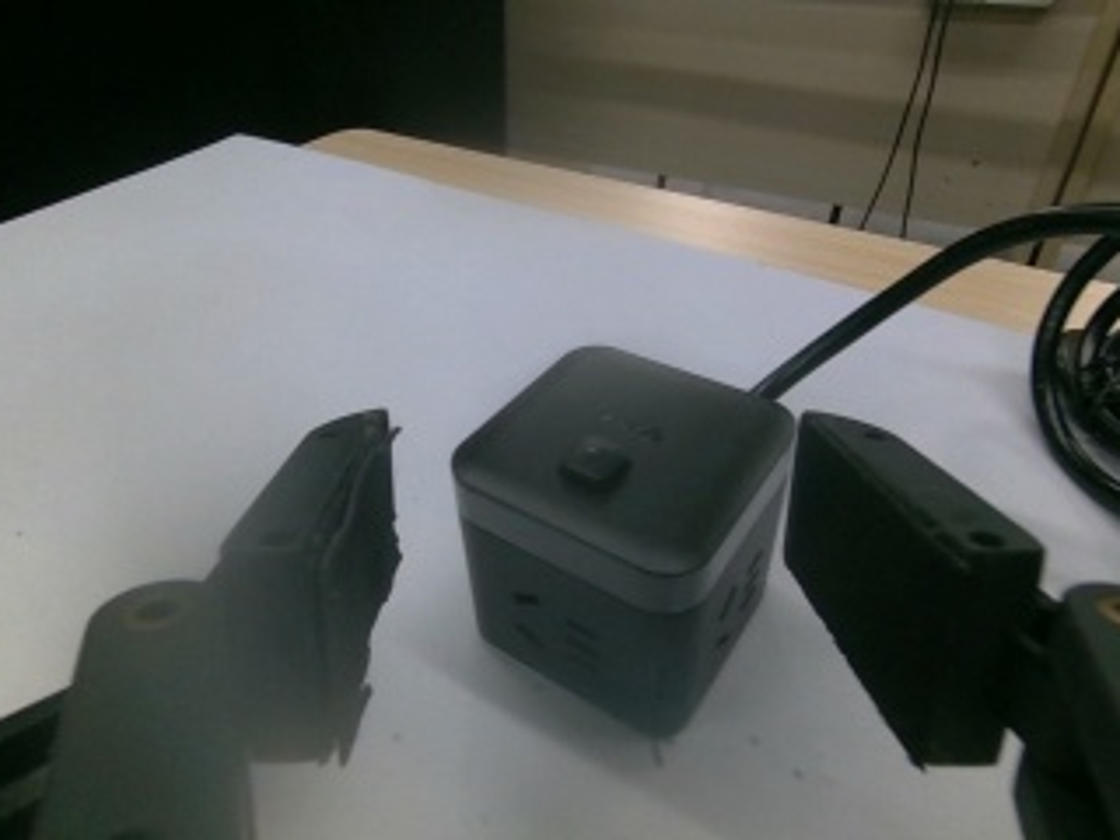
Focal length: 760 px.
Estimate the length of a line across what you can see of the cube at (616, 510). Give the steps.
Actual size: about 7.9 cm
Opposite edges: (529, 663), (694, 375)
Size in the image = sqrt((694 - 529)^2 + (663 - 375)^2) = 332 px
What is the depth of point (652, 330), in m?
0.303
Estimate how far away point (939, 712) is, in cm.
7.0
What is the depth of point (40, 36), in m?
0.603
